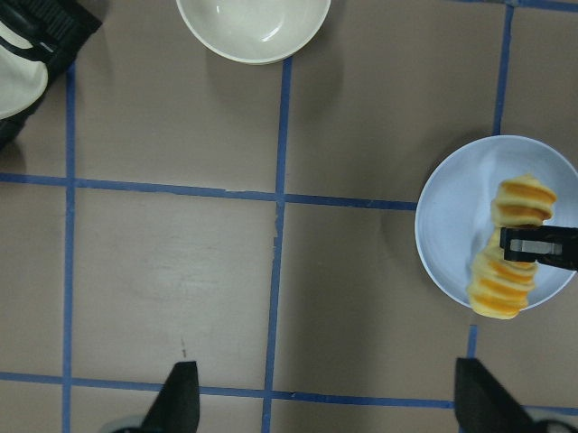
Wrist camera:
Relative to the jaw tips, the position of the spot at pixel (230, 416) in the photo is lower.
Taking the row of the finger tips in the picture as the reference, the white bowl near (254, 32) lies above it.
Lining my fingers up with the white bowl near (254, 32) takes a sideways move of 5.5 cm to the left.
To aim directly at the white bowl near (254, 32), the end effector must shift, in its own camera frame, up.
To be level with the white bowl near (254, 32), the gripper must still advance 32.0 cm.
